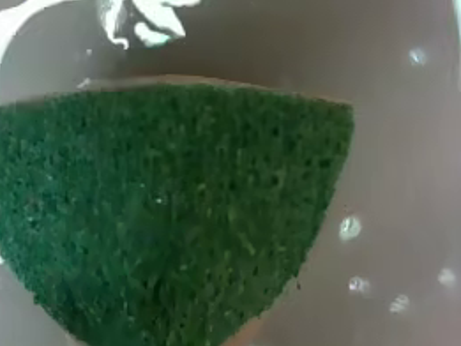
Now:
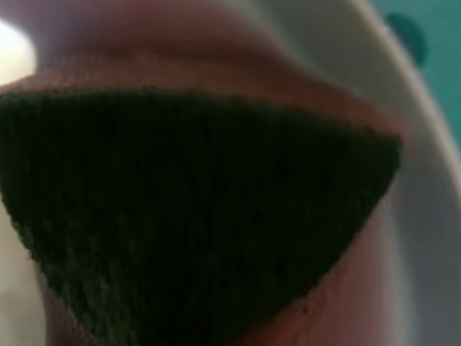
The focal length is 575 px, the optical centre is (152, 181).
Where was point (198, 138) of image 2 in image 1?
moved
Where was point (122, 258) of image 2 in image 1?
moved
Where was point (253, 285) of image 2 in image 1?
moved
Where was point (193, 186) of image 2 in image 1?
moved
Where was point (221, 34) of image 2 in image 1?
out of view
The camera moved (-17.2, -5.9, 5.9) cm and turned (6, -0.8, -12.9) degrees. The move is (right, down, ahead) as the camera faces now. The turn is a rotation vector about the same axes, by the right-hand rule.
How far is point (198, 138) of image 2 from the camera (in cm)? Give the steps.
In image 1: it moved, so can't triangulate
Depth ≈ 7.9 cm
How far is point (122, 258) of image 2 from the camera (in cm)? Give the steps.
In image 1: it moved, so can't triangulate
Depth ≈ 8.0 cm
